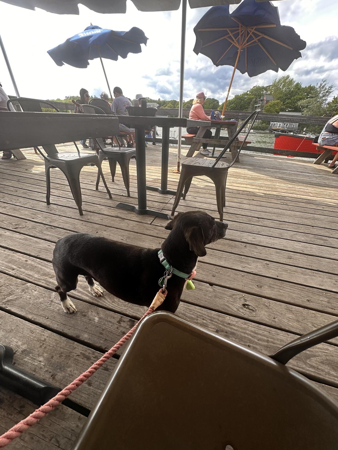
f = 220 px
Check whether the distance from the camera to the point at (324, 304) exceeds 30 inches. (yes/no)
yes
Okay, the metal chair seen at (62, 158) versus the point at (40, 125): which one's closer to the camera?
the point at (40, 125)
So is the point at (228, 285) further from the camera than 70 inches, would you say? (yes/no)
no
